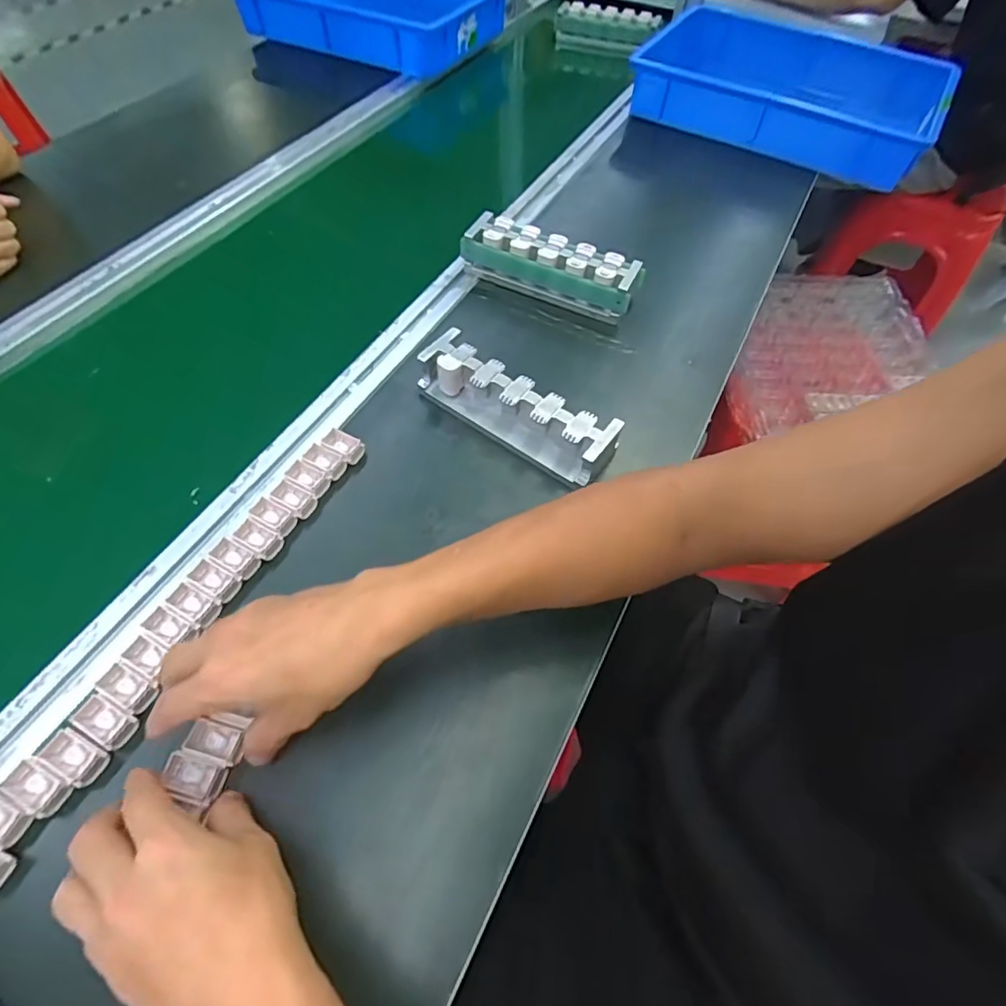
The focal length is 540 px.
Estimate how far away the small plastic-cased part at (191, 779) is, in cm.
33.8
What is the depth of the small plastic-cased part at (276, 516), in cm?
44.0
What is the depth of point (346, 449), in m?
0.476
